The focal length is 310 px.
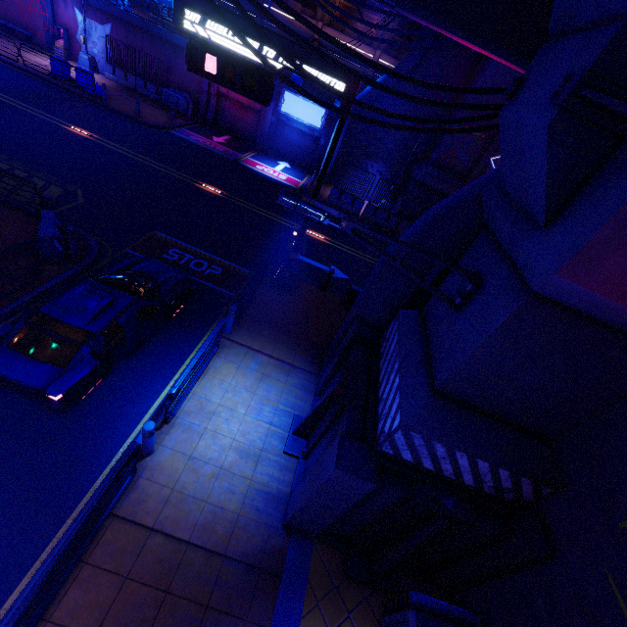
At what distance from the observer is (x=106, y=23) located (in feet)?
76.9

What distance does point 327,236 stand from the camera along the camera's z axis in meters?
18.1

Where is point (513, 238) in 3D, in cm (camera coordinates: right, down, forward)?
(252, -94, 395)

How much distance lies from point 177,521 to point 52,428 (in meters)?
3.27

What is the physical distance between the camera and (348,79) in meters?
8.48

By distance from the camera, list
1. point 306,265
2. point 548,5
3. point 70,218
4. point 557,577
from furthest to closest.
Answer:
point 306,265
point 70,218
point 548,5
point 557,577

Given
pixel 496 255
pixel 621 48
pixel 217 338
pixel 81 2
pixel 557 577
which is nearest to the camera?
pixel 621 48

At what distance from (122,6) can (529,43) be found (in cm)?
3065

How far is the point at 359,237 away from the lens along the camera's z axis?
15.1ft

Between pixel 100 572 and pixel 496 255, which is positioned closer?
pixel 496 255

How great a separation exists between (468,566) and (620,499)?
2.87 meters

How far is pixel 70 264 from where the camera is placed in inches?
378

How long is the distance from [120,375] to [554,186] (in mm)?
9022

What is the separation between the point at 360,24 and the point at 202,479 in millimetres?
33288

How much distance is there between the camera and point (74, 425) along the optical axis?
6.64 metres

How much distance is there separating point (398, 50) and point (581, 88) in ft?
101

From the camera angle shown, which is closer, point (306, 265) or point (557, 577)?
point (557, 577)

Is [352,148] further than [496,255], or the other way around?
[352,148]

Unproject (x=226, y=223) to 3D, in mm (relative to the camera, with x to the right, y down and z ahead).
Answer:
(-4179, -4320, 15109)

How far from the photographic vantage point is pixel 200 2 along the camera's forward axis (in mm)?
8156

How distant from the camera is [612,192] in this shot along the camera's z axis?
2703 mm

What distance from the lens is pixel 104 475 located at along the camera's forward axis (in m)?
6.19

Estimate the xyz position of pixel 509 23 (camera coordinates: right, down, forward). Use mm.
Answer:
(3397, -5024, 5422)
